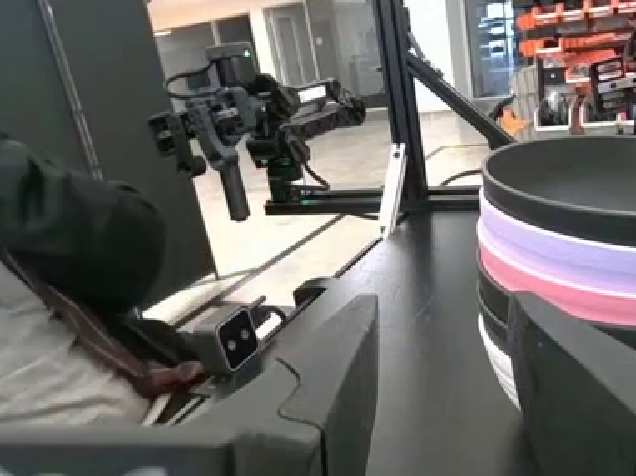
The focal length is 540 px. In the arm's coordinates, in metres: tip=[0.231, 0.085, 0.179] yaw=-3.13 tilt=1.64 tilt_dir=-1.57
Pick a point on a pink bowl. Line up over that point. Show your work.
Pink bowl: pixel (593, 303)
Where the gripper would land: below the picture
Gap right in the picture ≈ 0.073 m
Gap up in the picture ≈ 0.124 m
Picture right, in the arm's axes = (cos(yaw), sin(yaw)) = (cos(-3.13), sin(-3.13)) = (-1.000, -0.012)
Picture up, in the arm's axes = (-sin(yaw), cos(yaw)) = (0.012, -1.000)
Move = gap right * picture right + gap up * picture up = 0.073 * (-1.000, -0.012) + 0.124 * (0.012, -1.000) = (-0.072, -0.125) m
Goal = tip + move = (0.231, 0.085) + (-0.072, -0.125) = (0.159, -0.040) m
Length of the move = sqrt((-0.072)^2 + (-0.125)^2) = 0.144 m
Lined up before the move (within 0.02 m)? 0.144 >= 0.02, so no
